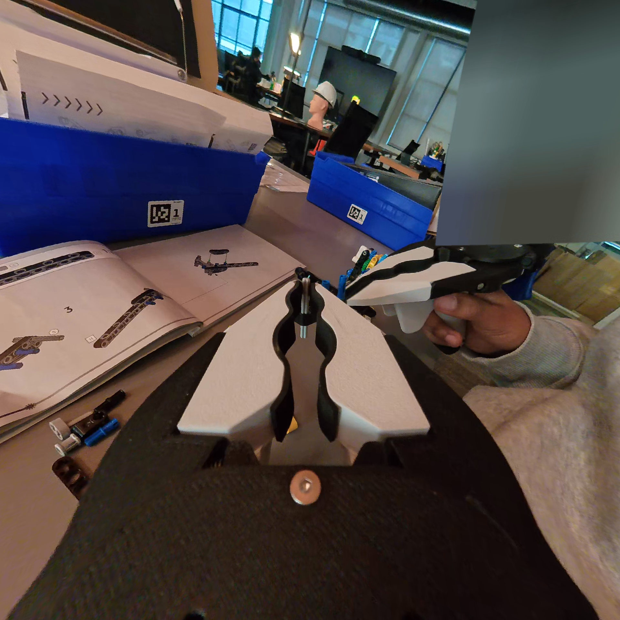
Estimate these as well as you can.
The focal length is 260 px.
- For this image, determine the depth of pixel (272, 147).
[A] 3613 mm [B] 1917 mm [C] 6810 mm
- [A]
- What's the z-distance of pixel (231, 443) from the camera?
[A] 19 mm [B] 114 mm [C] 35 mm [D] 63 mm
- [D]
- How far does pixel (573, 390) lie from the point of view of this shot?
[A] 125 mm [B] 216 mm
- [B]
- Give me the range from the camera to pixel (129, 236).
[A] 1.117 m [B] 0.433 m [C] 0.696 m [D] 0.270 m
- [D]
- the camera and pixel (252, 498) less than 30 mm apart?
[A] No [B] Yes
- [A]
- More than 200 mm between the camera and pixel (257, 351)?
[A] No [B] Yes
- [A]
